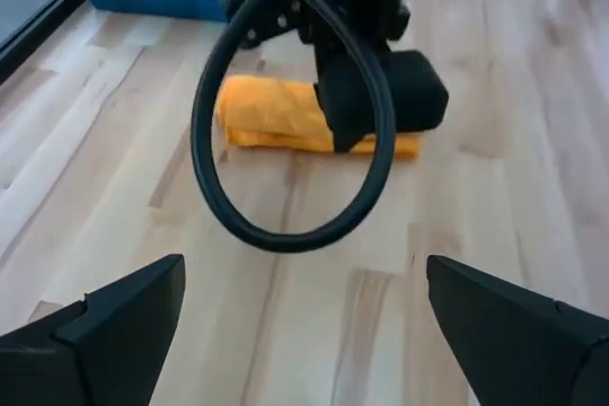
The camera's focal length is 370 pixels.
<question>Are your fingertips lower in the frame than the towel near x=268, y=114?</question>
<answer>Yes.</answer>
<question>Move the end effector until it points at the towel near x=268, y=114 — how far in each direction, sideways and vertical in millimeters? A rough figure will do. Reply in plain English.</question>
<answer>Correction is 15 millimeters to the left and 21 millimeters up.</answer>
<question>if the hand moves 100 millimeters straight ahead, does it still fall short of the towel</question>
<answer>Yes.</answer>
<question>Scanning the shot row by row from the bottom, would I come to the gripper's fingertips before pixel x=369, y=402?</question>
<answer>No.</answer>
